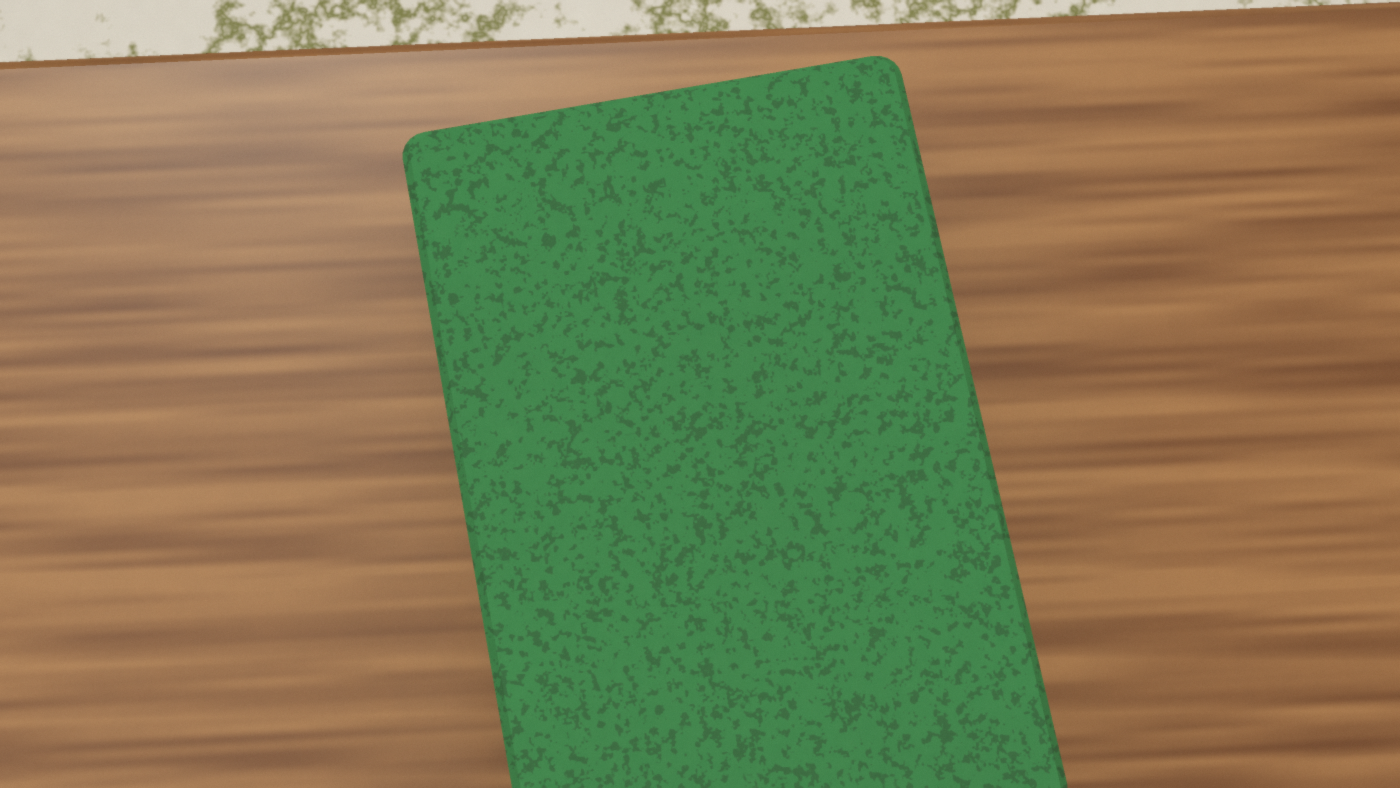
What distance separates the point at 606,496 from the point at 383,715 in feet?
0.140

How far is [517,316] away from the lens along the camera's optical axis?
333mm

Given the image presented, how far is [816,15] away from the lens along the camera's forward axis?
1309 mm

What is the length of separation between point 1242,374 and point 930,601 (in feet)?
0.202

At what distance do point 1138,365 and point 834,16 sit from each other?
967 mm

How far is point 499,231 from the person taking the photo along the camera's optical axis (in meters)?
0.337

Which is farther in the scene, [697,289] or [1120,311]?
[1120,311]

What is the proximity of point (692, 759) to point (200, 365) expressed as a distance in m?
0.087

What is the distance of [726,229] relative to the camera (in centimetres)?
33.7

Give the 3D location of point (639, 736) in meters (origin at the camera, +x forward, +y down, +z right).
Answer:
(0.319, 0.039, -0.007)

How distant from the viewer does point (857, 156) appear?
34.1cm

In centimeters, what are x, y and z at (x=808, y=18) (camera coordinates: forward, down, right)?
(130.9, -17.7, 5.1)

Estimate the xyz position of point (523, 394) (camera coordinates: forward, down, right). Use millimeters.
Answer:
(331, 0, -21)

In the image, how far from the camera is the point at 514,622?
0.322 metres

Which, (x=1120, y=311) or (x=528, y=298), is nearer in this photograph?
(x=528, y=298)

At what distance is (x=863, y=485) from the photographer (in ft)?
1.076

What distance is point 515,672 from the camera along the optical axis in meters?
0.320

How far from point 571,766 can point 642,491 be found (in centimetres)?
3.4

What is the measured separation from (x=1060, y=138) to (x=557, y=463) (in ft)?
0.285

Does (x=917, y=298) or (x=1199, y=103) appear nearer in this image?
(x=917, y=298)

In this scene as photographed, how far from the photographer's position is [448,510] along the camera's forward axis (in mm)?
351
